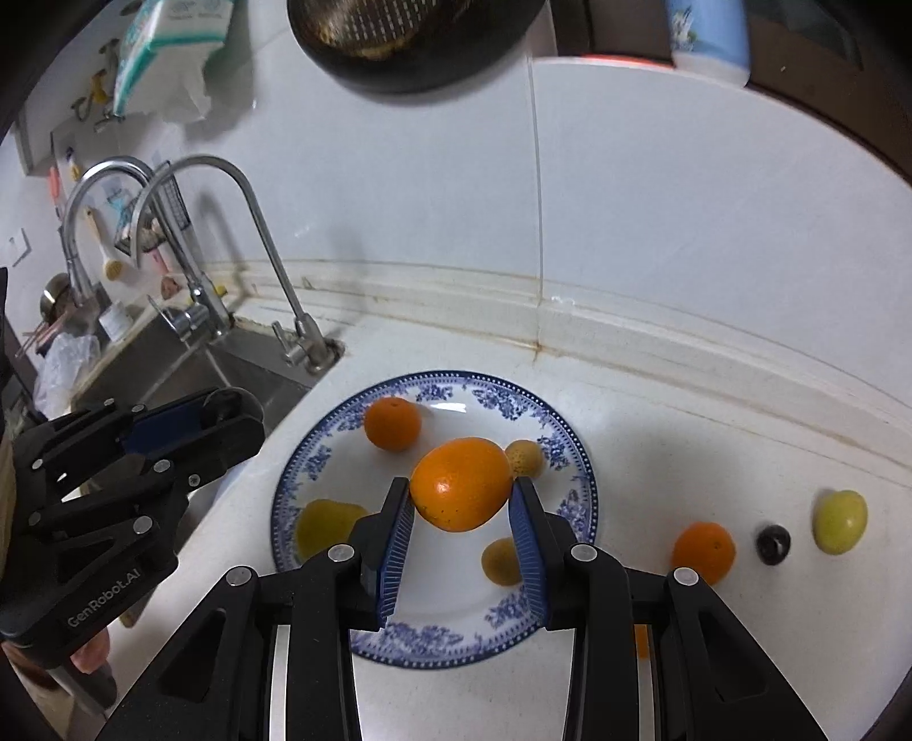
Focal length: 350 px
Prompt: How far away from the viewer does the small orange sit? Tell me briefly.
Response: Somewhere near 237 millimetres.

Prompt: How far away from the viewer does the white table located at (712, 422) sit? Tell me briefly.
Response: Somewhere near 231 millimetres.

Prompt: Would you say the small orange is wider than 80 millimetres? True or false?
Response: false

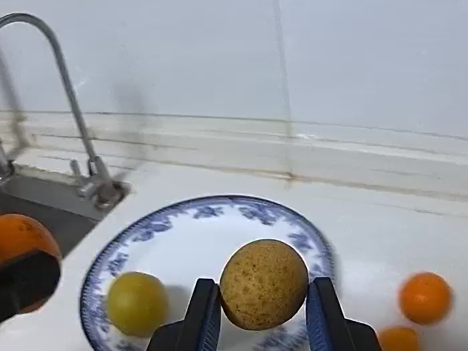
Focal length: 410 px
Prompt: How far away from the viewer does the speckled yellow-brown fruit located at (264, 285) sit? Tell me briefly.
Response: Somewhere near 110 millimetres.

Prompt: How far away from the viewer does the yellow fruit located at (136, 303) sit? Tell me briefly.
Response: Somewhere near 282 millimetres.

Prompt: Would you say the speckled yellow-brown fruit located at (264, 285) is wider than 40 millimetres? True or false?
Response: false

